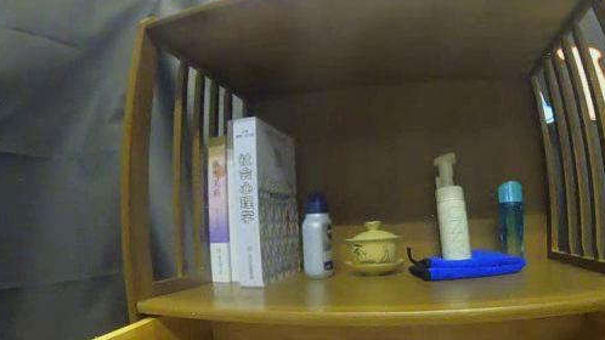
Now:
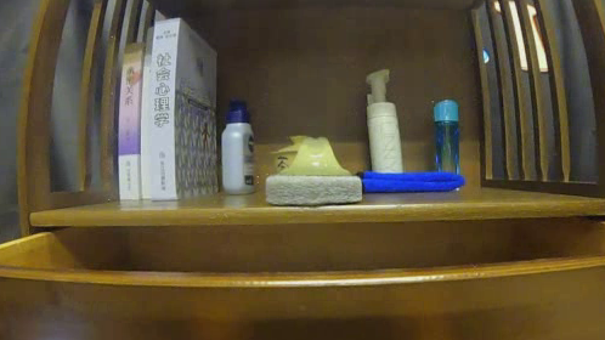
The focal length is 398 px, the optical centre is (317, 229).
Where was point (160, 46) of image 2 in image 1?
[241, 146]
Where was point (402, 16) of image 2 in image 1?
[466, 89]
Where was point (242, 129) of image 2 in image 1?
[321, 219]
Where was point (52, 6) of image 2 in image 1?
[137, 106]
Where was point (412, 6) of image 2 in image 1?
[474, 78]
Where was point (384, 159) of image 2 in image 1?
[452, 242]
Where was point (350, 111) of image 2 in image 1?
[422, 190]
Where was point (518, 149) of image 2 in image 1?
[577, 224]
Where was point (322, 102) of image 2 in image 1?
[396, 181]
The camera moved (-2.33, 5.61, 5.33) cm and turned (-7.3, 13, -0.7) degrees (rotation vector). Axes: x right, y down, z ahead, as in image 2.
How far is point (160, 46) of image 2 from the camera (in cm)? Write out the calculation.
Match in image 1: (241, 146)
Lens distortion: too large to triangulate
Estimated depth ≈ 39.5 cm
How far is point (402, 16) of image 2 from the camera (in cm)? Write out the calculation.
Match in image 1: (466, 89)
Lens distortion: too large to triangulate
Estimated depth ≈ 58.8 cm
